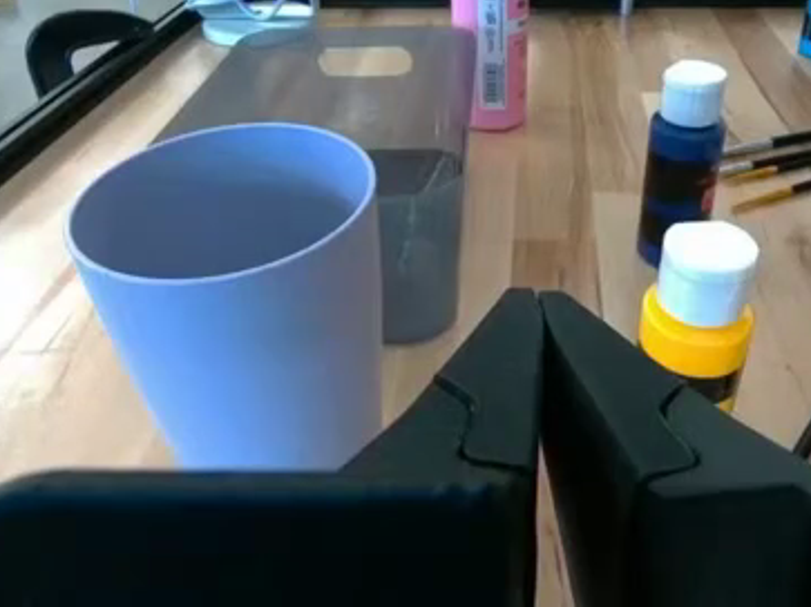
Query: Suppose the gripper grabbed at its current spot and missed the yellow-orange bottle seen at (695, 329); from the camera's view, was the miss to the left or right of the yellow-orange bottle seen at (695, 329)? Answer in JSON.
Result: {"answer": "left"}
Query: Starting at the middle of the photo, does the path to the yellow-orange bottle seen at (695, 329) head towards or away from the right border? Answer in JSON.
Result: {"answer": "towards"}
